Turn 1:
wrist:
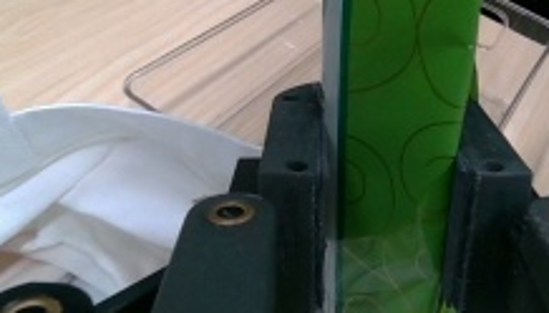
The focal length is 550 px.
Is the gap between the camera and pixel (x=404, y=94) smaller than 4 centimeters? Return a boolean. False
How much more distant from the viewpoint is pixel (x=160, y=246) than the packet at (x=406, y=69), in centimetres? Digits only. 15.1
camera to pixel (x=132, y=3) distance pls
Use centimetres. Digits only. 42.7
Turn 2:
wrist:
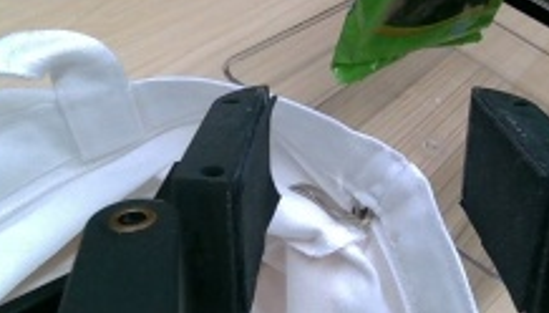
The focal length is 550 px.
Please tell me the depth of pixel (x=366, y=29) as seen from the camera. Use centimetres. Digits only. 22.0
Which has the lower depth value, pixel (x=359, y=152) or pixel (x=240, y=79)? pixel (x=359, y=152)
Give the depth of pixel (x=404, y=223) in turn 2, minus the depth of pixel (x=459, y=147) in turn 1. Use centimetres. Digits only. 11.1
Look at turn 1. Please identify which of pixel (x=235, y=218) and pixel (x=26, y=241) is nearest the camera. pixel (x=235, y=218)
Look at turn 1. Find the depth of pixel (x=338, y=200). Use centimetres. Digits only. 8.8
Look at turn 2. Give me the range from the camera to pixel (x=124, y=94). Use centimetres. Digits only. 19.5
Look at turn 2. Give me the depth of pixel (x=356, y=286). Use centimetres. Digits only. 20.1
